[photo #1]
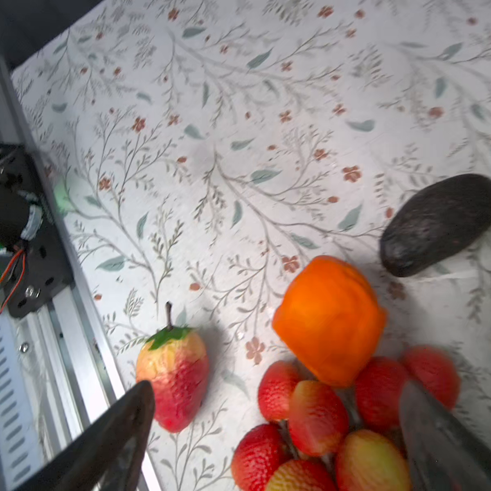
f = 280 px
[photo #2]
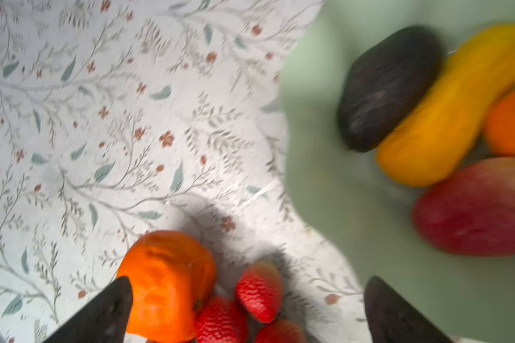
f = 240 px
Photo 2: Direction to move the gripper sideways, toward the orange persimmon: left.
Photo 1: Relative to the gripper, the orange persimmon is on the right.
